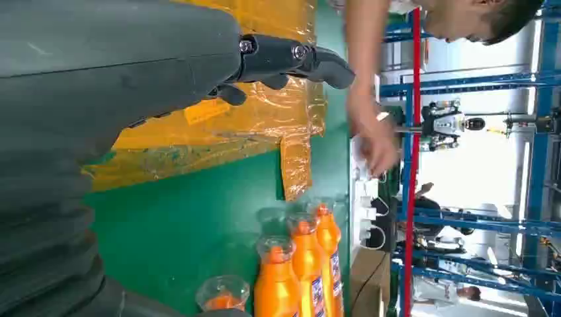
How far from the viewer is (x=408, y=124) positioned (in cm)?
248.0

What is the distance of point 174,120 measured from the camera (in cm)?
32.3

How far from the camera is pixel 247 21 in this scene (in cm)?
44.6

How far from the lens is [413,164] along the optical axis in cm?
242.1

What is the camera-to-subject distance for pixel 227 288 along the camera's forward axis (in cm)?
36.2
